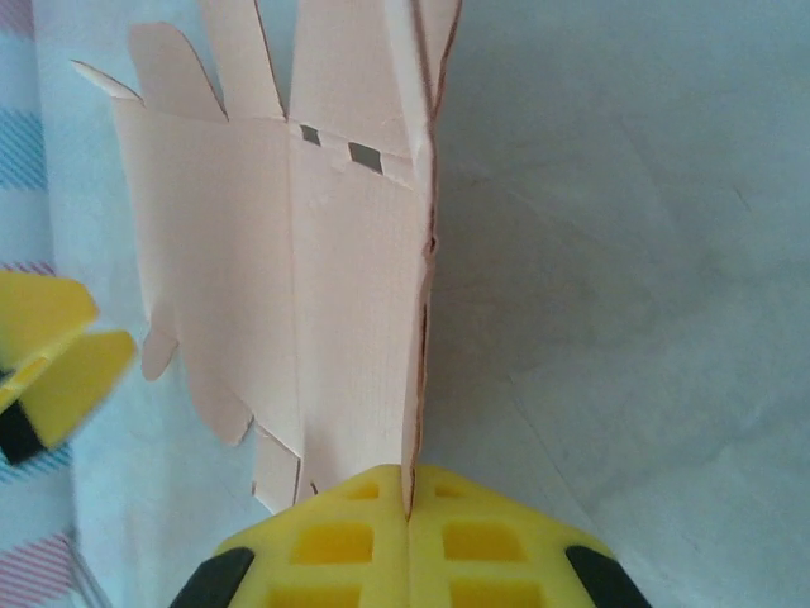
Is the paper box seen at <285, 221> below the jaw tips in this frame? nope
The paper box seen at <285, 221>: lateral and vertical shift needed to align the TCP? 4.8 centimetres to the left and 1.4 centimetres up
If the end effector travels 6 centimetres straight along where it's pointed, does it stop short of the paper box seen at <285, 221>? yep
